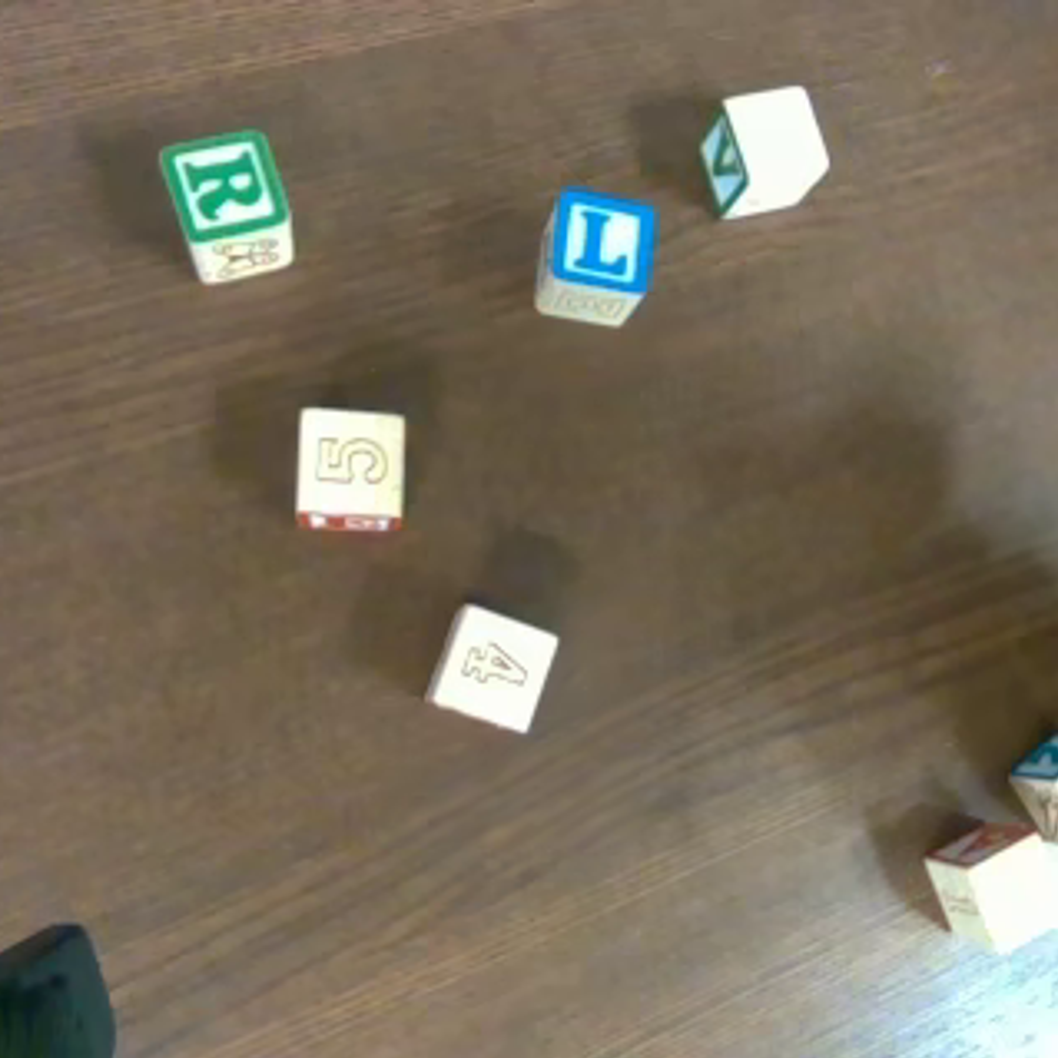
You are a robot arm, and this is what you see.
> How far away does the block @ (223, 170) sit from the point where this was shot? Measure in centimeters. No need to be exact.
Somewhere near 31 cm.
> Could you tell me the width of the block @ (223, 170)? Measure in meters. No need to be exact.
0.03 m or so.
